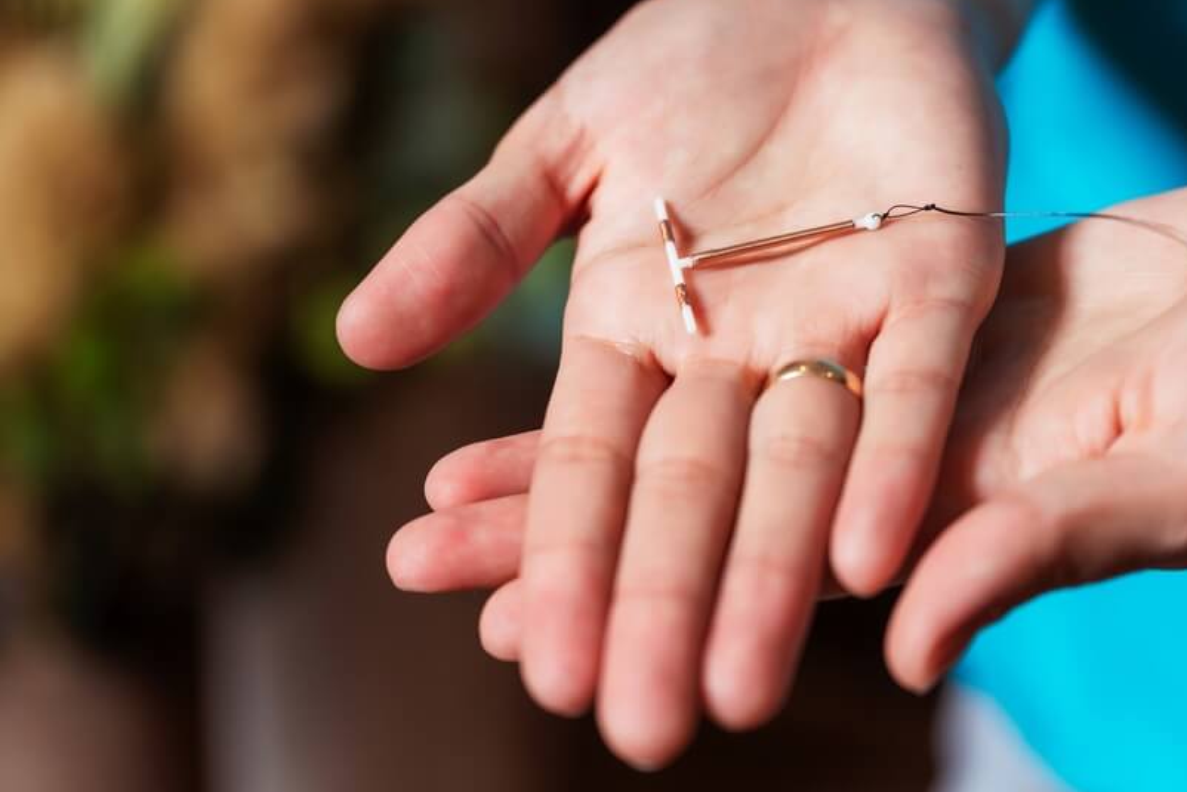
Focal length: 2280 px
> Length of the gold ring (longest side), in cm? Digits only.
1.8
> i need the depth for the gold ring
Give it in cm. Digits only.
45.1
